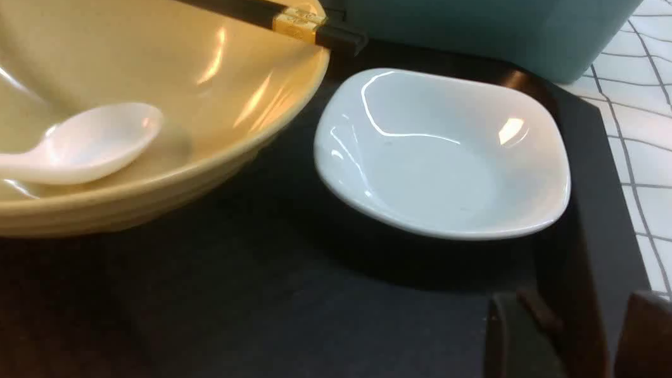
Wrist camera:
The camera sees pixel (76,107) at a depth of two hundred ninety-eight millimetres.
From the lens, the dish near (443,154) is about two hundred eighty-four millimetres away.
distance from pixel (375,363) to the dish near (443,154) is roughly one hundred seventeen millimetres
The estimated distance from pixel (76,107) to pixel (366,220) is one hundred fifty-nine millimetres.
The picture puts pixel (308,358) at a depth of two hundred eleven millimetres.
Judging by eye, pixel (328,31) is two hundred twenty-nine millimetres from the camera.
